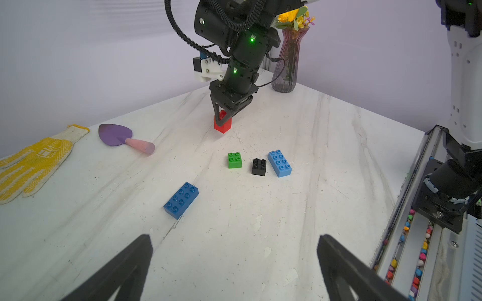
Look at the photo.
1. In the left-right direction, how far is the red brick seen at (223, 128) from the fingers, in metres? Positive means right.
-0.037
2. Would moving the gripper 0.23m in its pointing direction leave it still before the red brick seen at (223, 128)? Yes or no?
yes
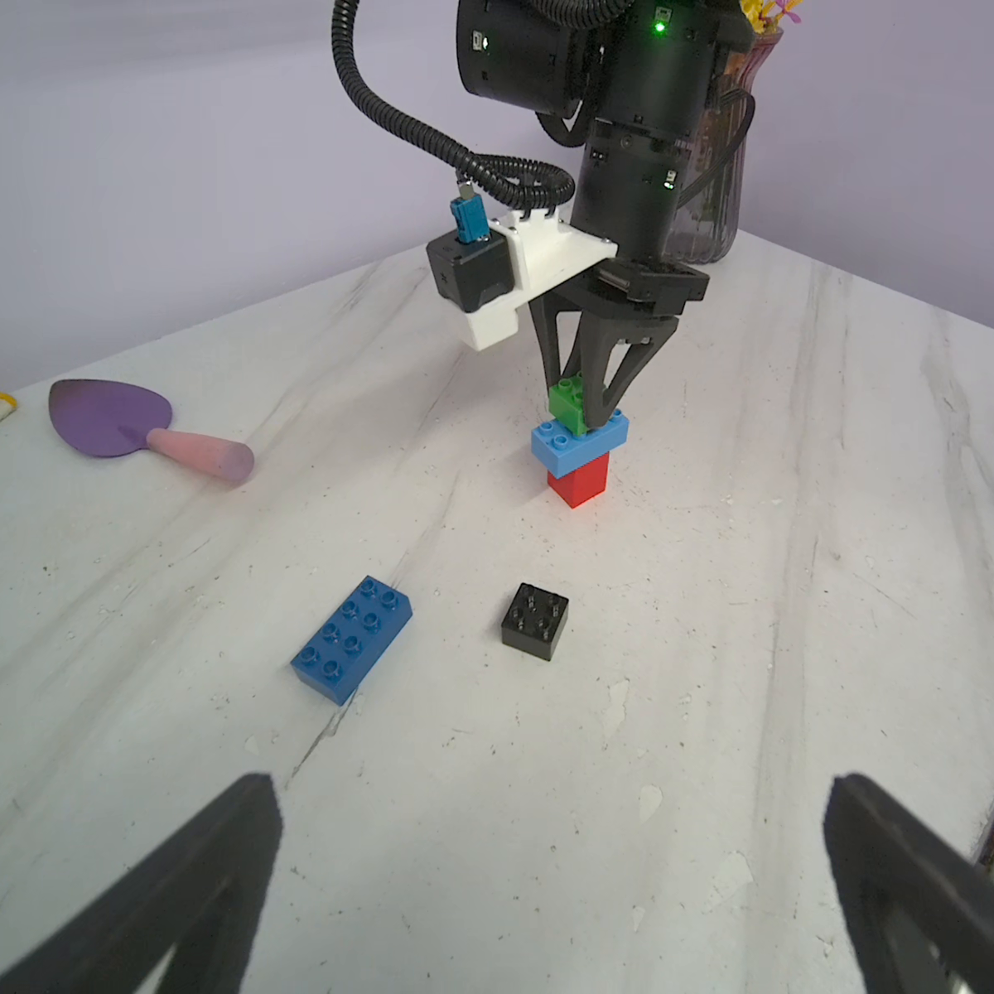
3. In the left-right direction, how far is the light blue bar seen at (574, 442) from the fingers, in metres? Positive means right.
+0.007
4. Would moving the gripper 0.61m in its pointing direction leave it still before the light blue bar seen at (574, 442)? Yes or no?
no
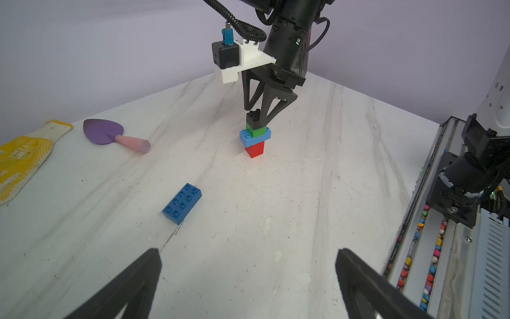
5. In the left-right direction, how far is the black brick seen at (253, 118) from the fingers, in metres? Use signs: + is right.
+0.002
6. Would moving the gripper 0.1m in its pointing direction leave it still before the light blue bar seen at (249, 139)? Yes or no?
yes
